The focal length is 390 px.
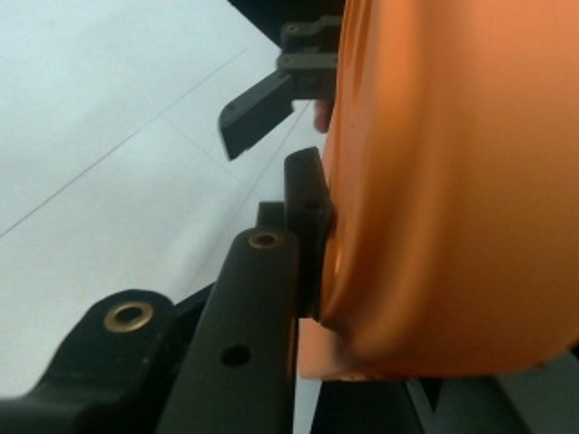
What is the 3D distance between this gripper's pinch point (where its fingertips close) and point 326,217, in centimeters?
1.9

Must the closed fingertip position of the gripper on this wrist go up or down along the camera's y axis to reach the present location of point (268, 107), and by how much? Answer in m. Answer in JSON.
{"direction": "up", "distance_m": 0.044}

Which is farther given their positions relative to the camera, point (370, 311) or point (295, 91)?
point (295, 91)

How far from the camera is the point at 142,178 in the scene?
26.4 cm

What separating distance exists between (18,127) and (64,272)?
9.4cm

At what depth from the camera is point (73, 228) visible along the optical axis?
0.218 meters

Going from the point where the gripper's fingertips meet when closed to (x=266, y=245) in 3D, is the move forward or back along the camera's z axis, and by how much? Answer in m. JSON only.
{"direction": "back", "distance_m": 0.028}

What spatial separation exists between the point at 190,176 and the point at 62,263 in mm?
110

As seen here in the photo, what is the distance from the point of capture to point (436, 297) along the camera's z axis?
51mm

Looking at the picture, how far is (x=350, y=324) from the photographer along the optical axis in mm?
72

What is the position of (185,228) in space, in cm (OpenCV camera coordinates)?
(-6.9, 0.8, 26.3)

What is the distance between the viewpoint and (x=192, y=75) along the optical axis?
1.171 ft

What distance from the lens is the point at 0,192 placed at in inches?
8.11

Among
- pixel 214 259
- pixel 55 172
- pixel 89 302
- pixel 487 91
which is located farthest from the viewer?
pixel 214 259

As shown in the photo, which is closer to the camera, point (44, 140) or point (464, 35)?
point (464, 35)

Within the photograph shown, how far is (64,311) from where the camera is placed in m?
0.194

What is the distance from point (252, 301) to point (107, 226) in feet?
0.635

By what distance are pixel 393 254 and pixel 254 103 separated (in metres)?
0.128

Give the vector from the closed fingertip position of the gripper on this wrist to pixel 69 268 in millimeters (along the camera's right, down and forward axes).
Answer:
(-122, 31, 98)

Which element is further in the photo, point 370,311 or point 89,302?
point 89,302

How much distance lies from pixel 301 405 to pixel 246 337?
0.213m

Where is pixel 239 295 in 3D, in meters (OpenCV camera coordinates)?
(-0.008, 0.013, 0.066)

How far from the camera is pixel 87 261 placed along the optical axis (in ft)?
0.700

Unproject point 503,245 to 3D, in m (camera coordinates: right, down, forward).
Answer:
(0.026, 0.003, 0.046)

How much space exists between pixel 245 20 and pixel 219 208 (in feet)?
0.978

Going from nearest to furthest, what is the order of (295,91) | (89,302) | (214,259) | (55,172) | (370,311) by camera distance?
(370,311), (295,91), (89,302), (55,172), (214,259)

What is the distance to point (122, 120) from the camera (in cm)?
27.9
